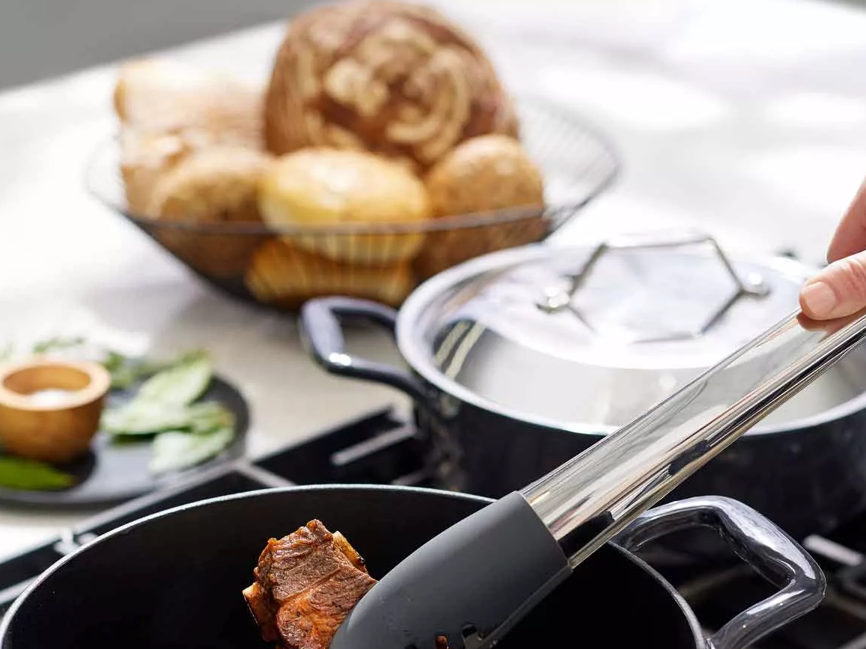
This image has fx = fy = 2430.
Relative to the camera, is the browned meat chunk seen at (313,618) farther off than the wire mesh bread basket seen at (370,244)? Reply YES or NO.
NO
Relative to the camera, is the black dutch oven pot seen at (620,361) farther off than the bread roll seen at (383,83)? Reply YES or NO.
NO
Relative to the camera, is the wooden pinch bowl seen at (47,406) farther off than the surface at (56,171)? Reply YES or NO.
NO
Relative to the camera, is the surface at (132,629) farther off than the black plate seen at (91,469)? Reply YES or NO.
NO
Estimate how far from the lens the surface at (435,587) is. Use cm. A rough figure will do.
The depth is 100 centimetres.
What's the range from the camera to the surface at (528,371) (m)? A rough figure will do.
Depth: 1.23 metres.
